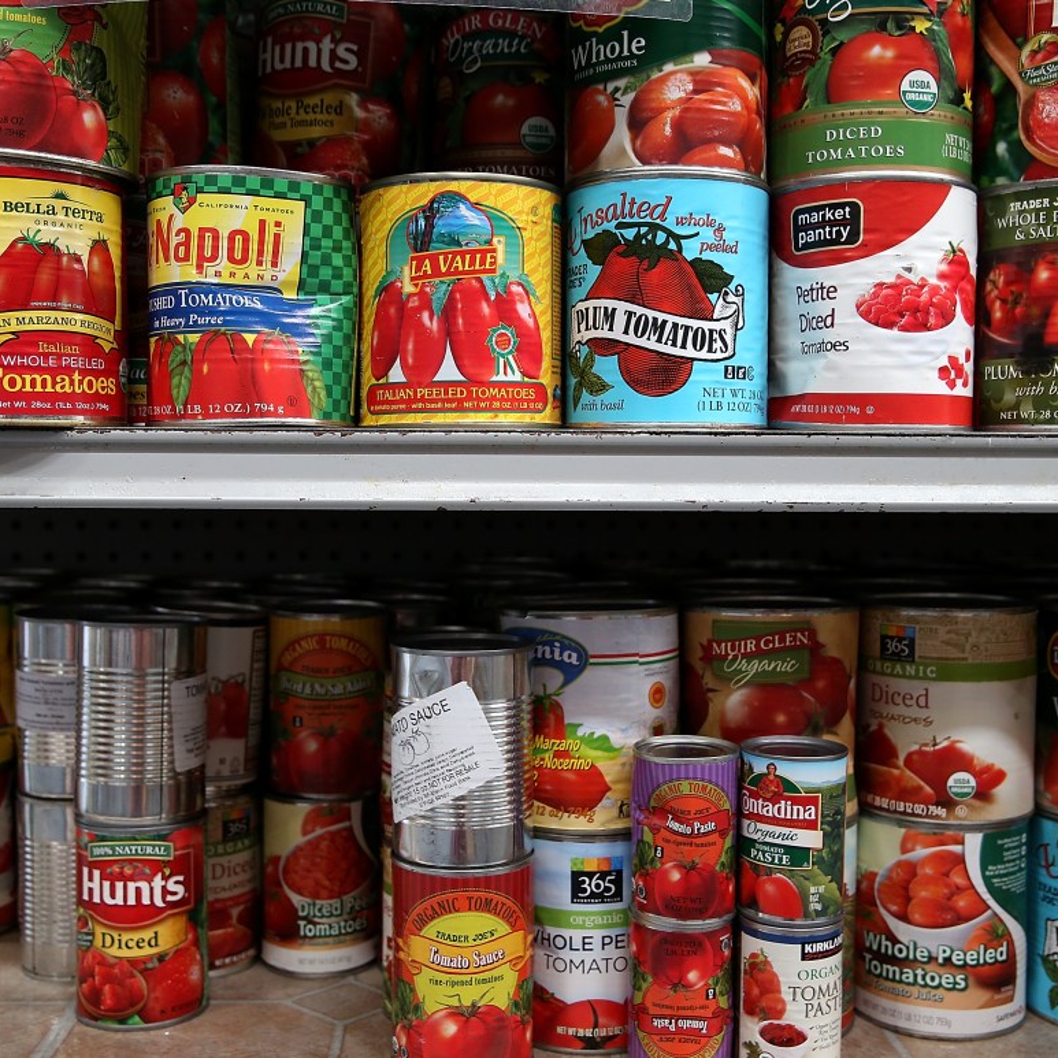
Input: Between the can of diced tomatoes at [249, 297] and the canned tomato at [667, 299], what's the distance? Report lengths in centimetres. Number only.
Output: 19.3
Input: What's the camera's distance to the can of diced tomatoes at [249, 297]? Report lengths in centimetres. Number only.
Output: 70.6
Input: The canned tomato at [667, 299] is less than 100 centimetres from camera, true?
Output: Yep
Input: How far is the point at [665, 111] from where the picture was taken? Report lengths in centimetres. Number only.
Output: 72.2
